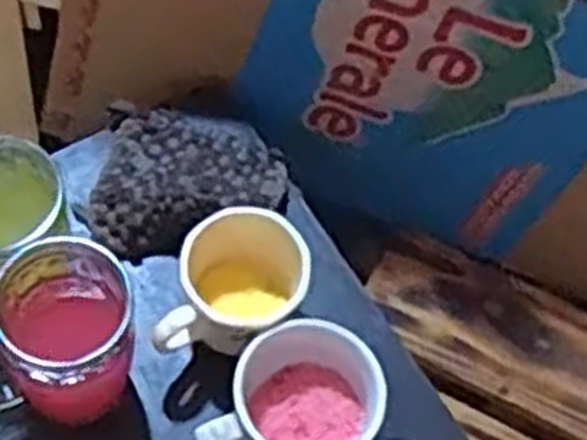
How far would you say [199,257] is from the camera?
2.209ft

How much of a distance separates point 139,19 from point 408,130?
0.21 metres

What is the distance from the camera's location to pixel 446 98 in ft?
2.43

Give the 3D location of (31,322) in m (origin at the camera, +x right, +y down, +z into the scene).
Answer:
(-0.162, 0.063, 0.643)

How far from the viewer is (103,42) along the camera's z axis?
29.22 inches

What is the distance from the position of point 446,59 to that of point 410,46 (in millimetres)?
26

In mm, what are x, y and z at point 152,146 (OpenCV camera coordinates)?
(-97, -51, 720)

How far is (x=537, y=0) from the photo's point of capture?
2.213 ft

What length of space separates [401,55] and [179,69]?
161 millimetres

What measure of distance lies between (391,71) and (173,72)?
15.8 centimetres

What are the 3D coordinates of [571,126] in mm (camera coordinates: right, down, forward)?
(191, -65, 742)

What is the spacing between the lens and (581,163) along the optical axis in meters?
0.77

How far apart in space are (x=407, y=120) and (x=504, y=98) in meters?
0.07

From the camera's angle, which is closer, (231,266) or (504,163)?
(231,266)

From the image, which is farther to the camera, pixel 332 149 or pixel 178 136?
pixel 332 149

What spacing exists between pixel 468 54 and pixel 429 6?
0.149 ft

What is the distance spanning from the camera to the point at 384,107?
755 millimetres

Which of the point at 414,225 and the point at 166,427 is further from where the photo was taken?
the point at 414,225

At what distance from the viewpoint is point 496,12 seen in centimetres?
67.6

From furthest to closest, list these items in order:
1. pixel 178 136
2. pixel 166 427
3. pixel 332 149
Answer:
pixel 332 149 → pixel 178 136 → pixel 166 427

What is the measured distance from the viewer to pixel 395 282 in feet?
2.73

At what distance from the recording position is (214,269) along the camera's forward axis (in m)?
0.68

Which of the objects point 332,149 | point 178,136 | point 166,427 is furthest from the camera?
point 332,149
